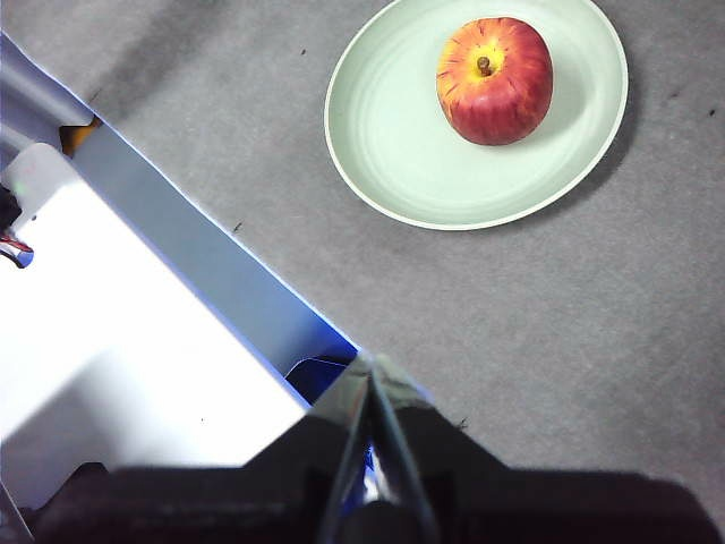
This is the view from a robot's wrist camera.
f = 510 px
Of pixel column 135, row 107 and pixel column 646, row 53, which sits deeper in the scene?
=> Pixel column 135, row 107.
Of pixel column 378, row 231 and pixel column 155, row 76, which sits deeper in the scene?
=> Pixel column 155, row 76.
At what distance from the camera does pixel column 451, row 127 appear? Round it. Write numbers in words.
=> Thirty-six centimetres.
Measure how far pixel column 451, row 127 and pixel column 378, row 231 are from each other. Round it. Write numbers in words.
=> Nine centimetres.
how far apart pixel column 625, row 45 and pixel column 178, row 398
Round it. Write numbers in words.
=> Forty centimetres.
